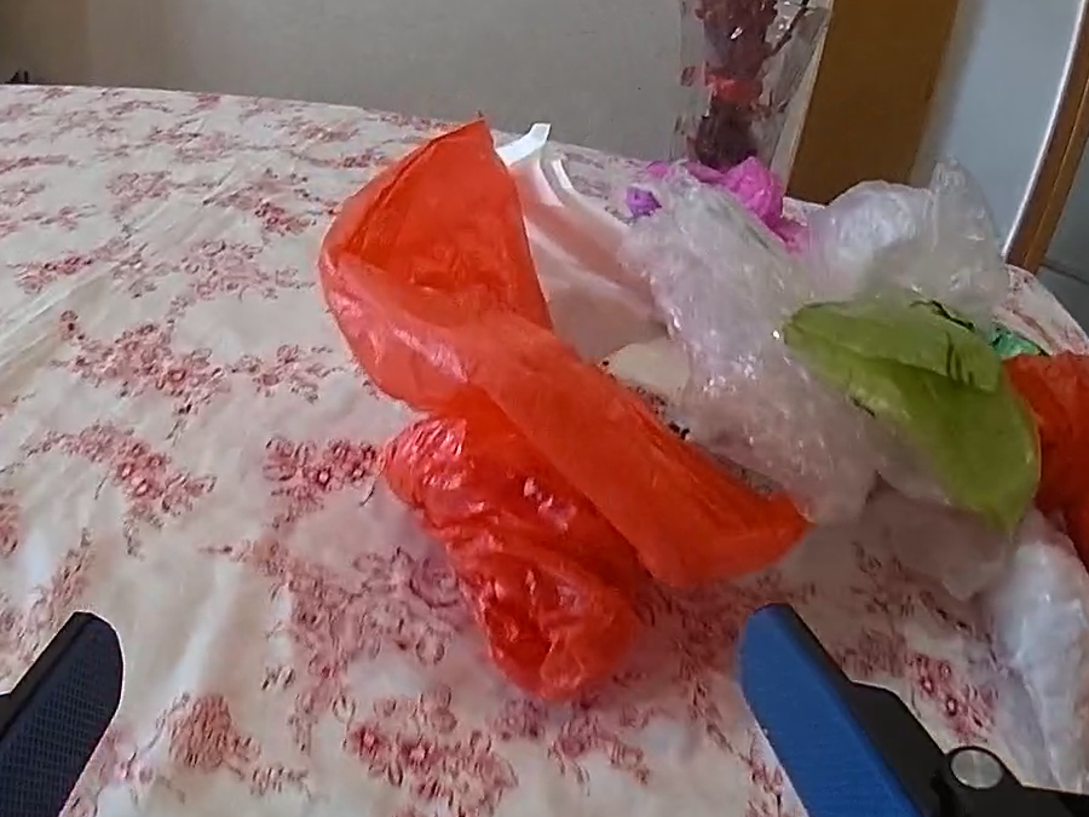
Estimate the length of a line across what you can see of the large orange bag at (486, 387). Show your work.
Physical size ≈ 13.0 cm
Edges: (342, 209), (642, 580)
Apparent size = sqrt((642 - 342)^2 + (580 - 209)^2) = 477 px
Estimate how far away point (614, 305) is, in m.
0.287
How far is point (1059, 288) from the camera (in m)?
1.074
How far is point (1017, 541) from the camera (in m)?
0.187
